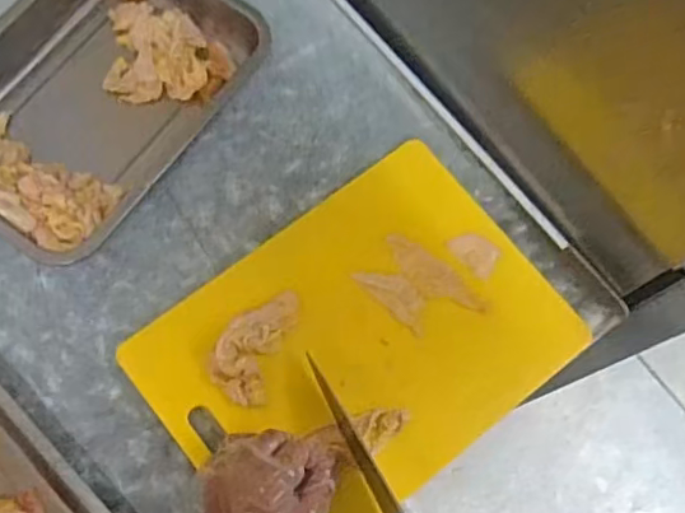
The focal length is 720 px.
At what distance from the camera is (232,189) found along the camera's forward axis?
677mm

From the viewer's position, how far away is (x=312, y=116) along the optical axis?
719 millimetres

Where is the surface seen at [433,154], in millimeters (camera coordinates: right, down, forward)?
(84, -95, 709)

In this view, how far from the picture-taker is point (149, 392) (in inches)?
22.77

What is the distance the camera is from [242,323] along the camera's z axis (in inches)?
23.66

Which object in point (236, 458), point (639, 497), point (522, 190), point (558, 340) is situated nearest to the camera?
point (236, 458)

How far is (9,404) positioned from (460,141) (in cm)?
47.8

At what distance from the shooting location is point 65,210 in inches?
23.73

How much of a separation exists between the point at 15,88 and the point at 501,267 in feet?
1.58

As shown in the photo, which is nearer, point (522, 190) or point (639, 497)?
point (522, 190)

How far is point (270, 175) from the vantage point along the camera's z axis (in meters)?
0.69

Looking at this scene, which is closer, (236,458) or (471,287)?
(236,458)

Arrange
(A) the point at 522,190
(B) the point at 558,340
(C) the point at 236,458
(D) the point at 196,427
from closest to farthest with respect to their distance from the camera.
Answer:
(C) the point at 236,458, (D) the point at 196,427, (B) the point at 558,340, (A) the point at 522,190

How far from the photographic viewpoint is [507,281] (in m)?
0.66

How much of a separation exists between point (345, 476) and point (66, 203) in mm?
332

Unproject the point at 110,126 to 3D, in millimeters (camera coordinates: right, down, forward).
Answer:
(-223, -124, 682)

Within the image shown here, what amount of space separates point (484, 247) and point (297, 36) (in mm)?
290

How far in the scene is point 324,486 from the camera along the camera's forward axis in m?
0.54

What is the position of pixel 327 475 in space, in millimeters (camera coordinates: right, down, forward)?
(-12, 171, 551)

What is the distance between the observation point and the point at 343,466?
0.58 metres

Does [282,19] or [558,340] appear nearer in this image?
[558,340]

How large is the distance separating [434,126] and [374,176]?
3.65 inches

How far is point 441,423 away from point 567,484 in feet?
3.20
